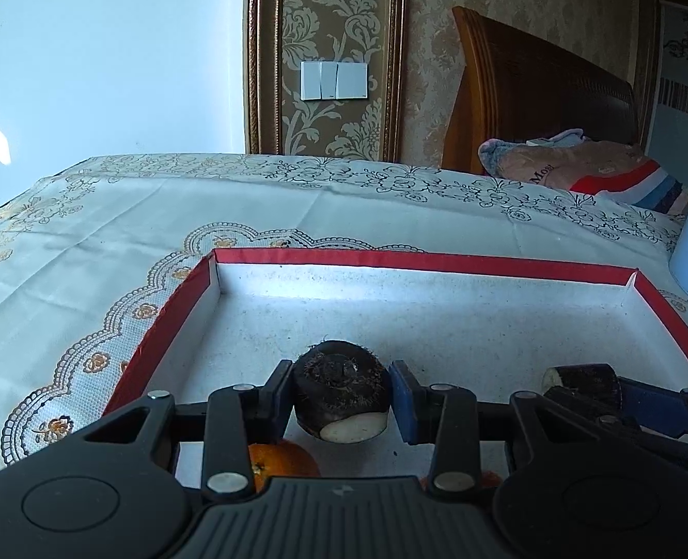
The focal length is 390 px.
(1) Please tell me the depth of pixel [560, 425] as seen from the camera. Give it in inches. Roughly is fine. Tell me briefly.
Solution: From the viewpoint of this photo, pixel [560, 425] is 3 in away.
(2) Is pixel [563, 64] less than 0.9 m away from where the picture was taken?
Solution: no
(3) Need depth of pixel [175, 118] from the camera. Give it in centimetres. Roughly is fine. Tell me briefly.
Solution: The distance between the lens and pixel [175, 118] is 71 cm.
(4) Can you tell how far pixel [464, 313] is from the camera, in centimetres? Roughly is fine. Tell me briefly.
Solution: Along the camera's viewing axis, pixel [464, 313] is 24 cm out.
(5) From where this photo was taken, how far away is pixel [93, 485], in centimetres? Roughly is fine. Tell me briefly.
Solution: Pixel [93, 485] is at a depth of 5 cm.
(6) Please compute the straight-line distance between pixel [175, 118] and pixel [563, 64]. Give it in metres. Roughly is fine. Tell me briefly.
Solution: Taking depth into account, pixel [175, 118] and pixel [563, 64] are 1.46 m apart.
